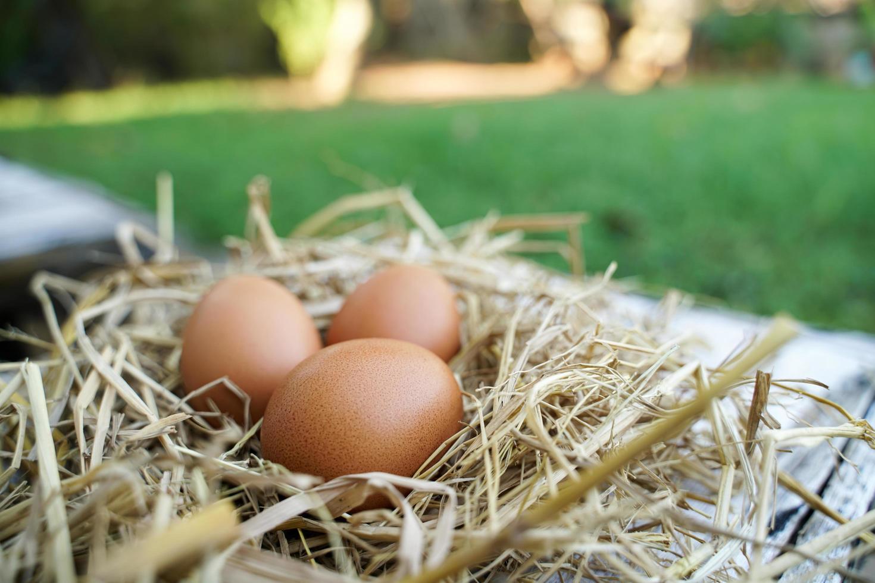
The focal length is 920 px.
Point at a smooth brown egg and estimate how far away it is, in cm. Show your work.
Pixel: (363, 411)
Endpoints: (262, 433), (459, 391)
Size in pixels = √((459 - 262)² + (433 - 391)²) = 201 px
True size ≈ 5.4 cm
Distance = focal length · true size / size in pixels = 920 · 5.4 / 201 = 24.7 cm
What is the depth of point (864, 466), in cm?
27.7
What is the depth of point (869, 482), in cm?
26.8
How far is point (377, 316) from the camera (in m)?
0.293
